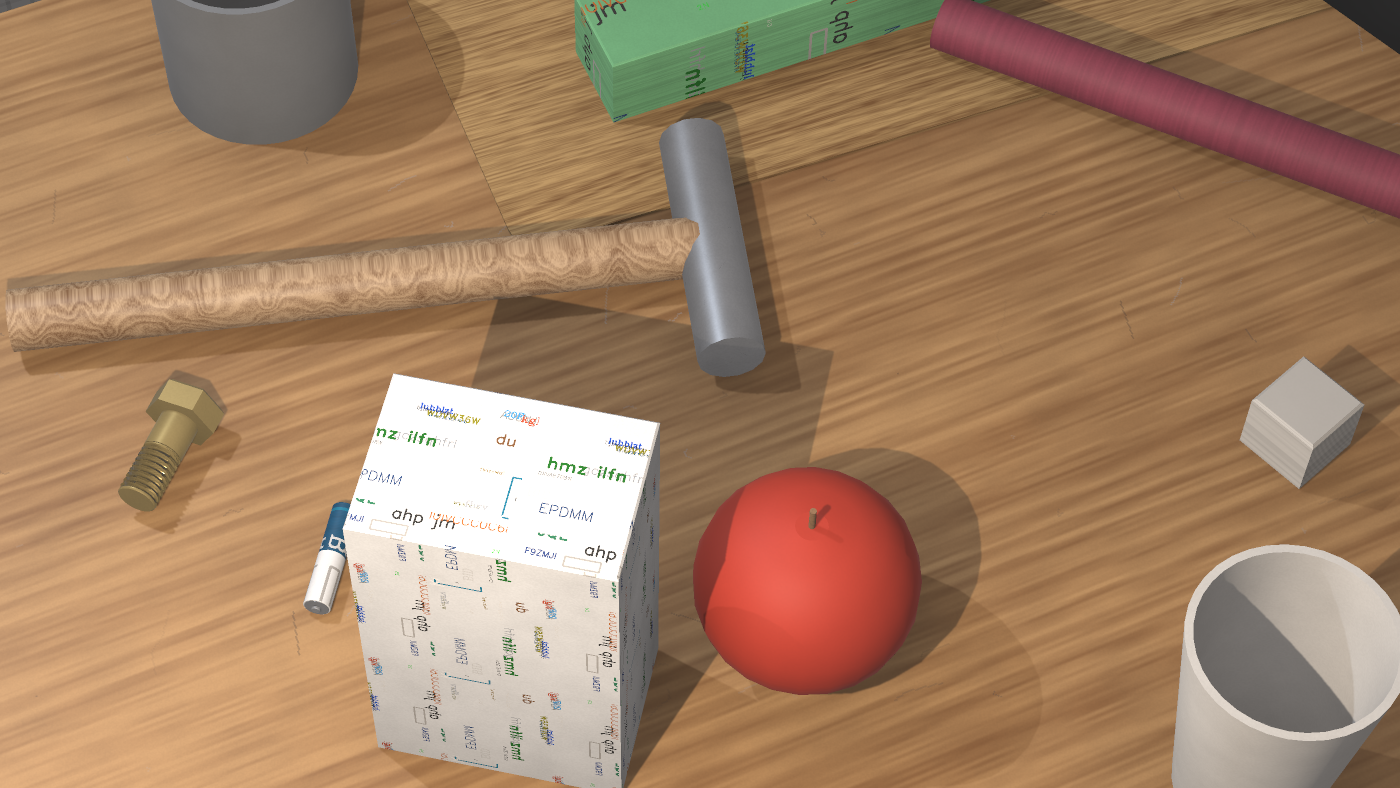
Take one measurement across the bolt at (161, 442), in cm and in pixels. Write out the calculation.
Actual size ≈ 5.2 cm
Edges: (120, 496), (203, 389)
Size in the image = √((203 - 120)² + (496 - 389)²) = 135 px
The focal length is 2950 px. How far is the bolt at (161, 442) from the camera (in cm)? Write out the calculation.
Depth = focal length × actual size / size in the image = 2950 × 5.2 / 135 = 113.6 cm
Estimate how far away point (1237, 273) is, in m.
1.200
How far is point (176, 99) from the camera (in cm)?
123.4
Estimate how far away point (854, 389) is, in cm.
116.5
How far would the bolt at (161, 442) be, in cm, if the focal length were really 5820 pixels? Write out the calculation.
Depth = focal length × actual size / size in the image = 5820 × 5.2 / 135 = 224.2 cm
